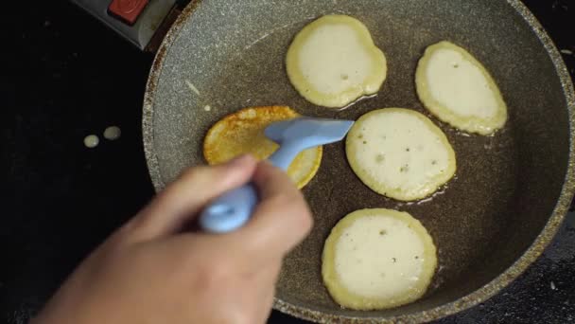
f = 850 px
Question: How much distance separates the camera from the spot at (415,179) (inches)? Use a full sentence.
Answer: The spot at (415,179) appears at a camera distance of 21.0 in.

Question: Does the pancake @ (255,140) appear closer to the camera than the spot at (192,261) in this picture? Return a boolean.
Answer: false

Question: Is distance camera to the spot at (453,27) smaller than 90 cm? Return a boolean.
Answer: true

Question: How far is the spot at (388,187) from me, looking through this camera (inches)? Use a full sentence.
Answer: From the viewpoint of this photo, the spot at (388,187) is 21.0 in away.

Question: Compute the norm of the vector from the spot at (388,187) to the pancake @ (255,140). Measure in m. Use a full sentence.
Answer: From the spot at (388,187) to the pancake @ (255,140) it is 0.088 m.

